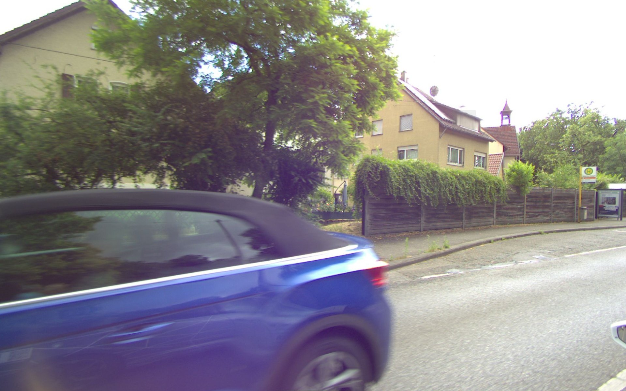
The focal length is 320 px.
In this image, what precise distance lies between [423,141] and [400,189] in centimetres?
1611

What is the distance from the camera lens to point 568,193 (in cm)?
2058

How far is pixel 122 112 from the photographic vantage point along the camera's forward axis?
22.7 ft

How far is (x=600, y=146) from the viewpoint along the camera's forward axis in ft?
125

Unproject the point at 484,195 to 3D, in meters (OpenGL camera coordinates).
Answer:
(7.78, 0.11, -14.72)

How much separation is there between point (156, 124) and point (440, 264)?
6.36 m

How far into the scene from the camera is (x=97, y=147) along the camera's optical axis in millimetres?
6021

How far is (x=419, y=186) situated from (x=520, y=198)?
978 centimetres

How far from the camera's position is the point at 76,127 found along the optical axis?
5339 mm

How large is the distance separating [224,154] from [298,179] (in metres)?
2.61

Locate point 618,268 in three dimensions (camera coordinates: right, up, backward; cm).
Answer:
(689, -154, -731)

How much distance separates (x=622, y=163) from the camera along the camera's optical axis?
3231 cm

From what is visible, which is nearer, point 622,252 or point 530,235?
point 622,252

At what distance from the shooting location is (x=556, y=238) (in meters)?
12.0

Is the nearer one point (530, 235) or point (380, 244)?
point (380, 244)

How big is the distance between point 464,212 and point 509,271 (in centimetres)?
811

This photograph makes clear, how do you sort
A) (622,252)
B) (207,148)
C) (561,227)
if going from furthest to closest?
(561,227) > (622,252) > (207,148)

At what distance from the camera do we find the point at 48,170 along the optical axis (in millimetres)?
6458

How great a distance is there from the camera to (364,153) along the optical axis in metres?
10.6

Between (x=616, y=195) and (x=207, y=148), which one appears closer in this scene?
(x=207, y=148)

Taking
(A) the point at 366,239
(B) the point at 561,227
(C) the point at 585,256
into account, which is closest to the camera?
(A) the point at 366,239

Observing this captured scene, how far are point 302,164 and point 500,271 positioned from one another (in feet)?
18.1

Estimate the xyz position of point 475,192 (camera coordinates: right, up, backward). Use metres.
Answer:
(7.01, 0.23, -14.09)
